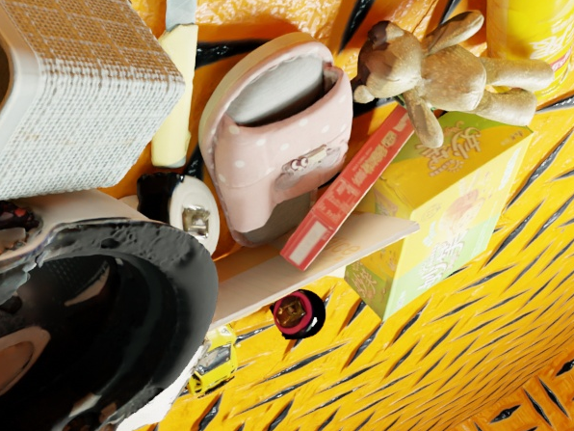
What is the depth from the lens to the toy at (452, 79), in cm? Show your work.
Opposite edges: (357, 76), (553, 76)
True size parallel to the image plane ≈ 14.4 cm
Size in the image = 553 - 357 = 196 px
Focal length ≈ 880 px
Distance = focal length * true size / size in the image = 880 * 14.4 / 196 = 64.7 cm
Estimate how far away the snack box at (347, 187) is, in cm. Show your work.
Opposite edges: (406, 111), (289, 263)
True size parallel to the image plane ≈ 15.4 cm
Size in the image = sqrt((406 - 289)^2 + (263 - 111)^2) = 192 px
Distance = focal length * true size / size in the image = 880 * 15.4 / 192 = 70.6 cm
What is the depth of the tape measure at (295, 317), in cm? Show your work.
Opposite edges: (271, 311), (325, 311)
True size parallel to the image plane ≈ 6.1 cm
Size in the image = 325 - 271 = 54 px
Distance = focal length * true size / size in the image = 880 * 6.1 / 54 = 99.4 cm
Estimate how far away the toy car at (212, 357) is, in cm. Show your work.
Opposite edges: (229, 325), (200, 396)
True size parallel to the image plane ≈ 8.3 cm
Size in the image = sqrt((229 - 200)^2 + (396 - 325)^2) = 77 px
Distance = focal length * true size / size in the image = 880 * 8.3 / 77 = 94.9 cm
